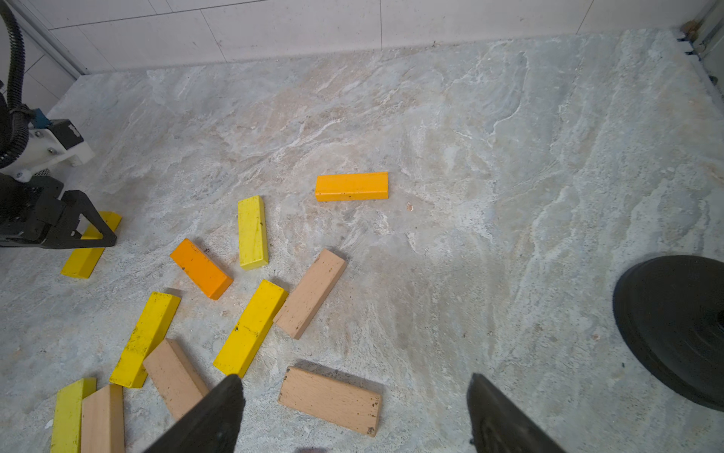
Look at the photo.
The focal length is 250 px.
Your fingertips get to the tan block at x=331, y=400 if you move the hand 1 inch left, 5 inches down and 3 inches forward.
